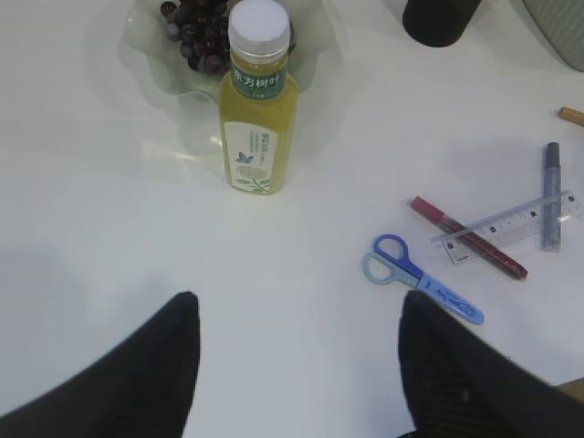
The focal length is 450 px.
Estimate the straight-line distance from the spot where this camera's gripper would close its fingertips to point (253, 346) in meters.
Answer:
0.301

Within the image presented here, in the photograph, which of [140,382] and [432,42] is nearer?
[140,382]

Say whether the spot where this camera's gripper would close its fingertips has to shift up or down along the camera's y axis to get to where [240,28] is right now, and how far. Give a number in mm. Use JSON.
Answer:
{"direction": "up", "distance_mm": 141}

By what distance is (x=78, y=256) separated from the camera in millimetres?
423

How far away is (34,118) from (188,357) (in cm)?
46.3

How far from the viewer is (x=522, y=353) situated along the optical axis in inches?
16.56

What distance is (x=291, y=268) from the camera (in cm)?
43.4

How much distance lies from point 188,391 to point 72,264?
359mm

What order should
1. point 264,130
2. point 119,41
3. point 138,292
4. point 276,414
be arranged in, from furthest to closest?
1. point 119,41
2. point 138,292
3. point 276,414
4. point 264,130

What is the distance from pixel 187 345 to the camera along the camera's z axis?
106 millimetres

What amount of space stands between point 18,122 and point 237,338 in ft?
1.055

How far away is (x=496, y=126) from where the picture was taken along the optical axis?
0.522m

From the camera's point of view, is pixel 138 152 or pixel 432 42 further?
pixel 432 42

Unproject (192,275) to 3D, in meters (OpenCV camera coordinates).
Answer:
(-0.095, 0.067, 0.424)

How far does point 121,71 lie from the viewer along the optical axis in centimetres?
51.0

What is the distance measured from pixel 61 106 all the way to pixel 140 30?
0.386 ft

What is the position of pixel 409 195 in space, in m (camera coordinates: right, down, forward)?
(0.123, -0.009, 0.477)

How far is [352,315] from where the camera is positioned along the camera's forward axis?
1.384 feet

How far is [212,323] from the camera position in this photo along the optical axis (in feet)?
1.340

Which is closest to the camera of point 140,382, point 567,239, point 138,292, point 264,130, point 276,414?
point 140,382

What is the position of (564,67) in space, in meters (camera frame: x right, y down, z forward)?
(0.340, -0.170, 0.567)

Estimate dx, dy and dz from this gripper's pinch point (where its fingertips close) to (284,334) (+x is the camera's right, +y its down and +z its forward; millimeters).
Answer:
(-10, 87, 289)

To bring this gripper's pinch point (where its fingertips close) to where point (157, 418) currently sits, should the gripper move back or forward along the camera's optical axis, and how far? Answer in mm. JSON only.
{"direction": "back", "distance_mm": 33}

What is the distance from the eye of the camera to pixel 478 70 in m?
0.554

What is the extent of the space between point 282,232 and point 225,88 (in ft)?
0.534

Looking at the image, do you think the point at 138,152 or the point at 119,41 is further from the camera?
the point at 119,41

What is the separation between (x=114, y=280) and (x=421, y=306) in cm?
36.9
